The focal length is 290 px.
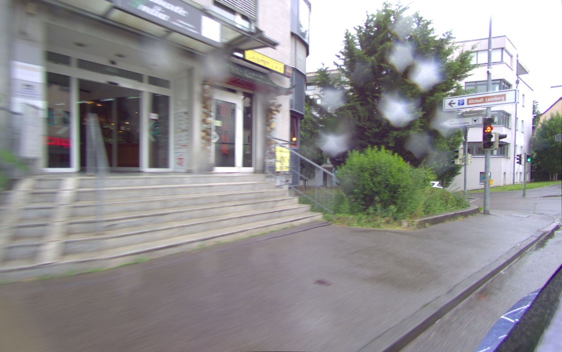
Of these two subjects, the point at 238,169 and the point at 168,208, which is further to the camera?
the point at 238,169

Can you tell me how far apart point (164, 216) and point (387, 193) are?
5.76m

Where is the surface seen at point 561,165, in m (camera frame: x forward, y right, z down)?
(33.75, 33.02, -0.77)

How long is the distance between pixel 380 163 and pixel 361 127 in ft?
25.4

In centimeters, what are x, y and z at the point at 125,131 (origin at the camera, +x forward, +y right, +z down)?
(965, -505, -132)

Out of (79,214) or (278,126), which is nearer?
(79,214)

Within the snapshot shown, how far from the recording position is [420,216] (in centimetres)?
741

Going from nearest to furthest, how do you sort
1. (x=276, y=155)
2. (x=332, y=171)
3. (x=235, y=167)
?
(x=332, y=171), (x=276, y=155), (x=235, y=167)

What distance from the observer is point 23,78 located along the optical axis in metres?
5.23

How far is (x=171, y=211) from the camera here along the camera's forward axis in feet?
15.8

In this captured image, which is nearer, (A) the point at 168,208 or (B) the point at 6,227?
(B) the point at 6,227

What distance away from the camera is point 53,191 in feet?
14.0

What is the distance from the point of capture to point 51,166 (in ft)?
21.2

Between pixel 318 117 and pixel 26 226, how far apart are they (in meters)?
16.4

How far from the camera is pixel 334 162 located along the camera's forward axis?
16115mm

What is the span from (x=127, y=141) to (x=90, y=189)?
19.0ft

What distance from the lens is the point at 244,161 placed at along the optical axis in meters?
9.45

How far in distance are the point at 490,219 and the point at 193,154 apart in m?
9.13

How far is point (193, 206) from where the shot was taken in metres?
5.31

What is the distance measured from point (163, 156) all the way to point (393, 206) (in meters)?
6.82

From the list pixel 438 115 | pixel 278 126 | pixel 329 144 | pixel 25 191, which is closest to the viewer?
pixel 25 191

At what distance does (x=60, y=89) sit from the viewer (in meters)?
9.96

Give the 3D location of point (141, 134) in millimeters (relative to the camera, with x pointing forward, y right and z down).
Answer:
(8083, -3768, -1014)
